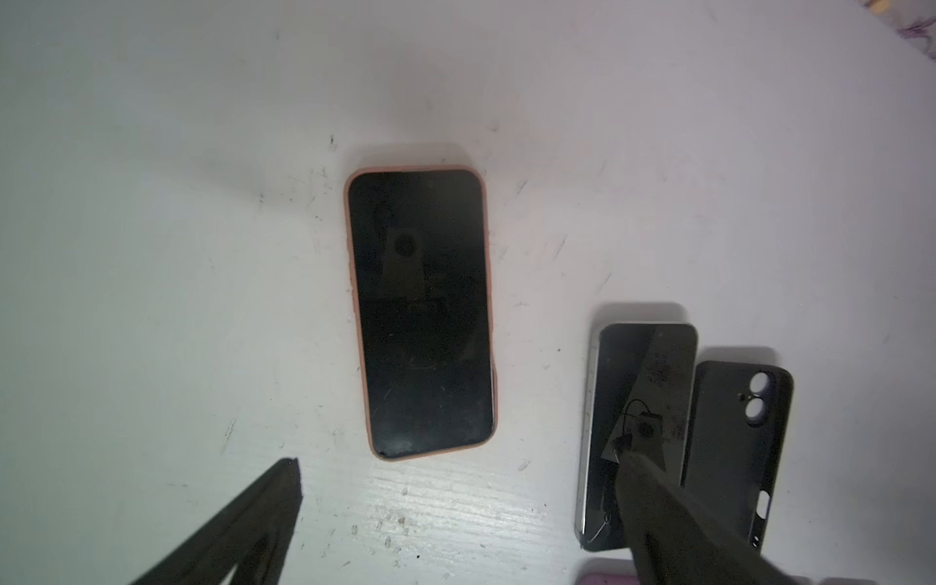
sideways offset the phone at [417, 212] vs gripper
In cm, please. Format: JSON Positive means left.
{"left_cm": 2.4}
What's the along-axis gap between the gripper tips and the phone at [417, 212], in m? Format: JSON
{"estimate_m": 0.111}
